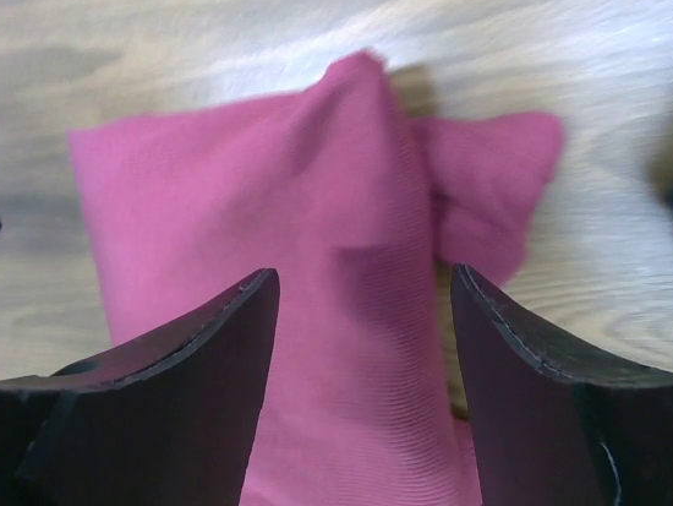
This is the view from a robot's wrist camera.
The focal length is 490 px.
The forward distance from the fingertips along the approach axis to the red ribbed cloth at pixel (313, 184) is four centimetres.
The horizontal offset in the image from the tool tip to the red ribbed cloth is two centimetres left.
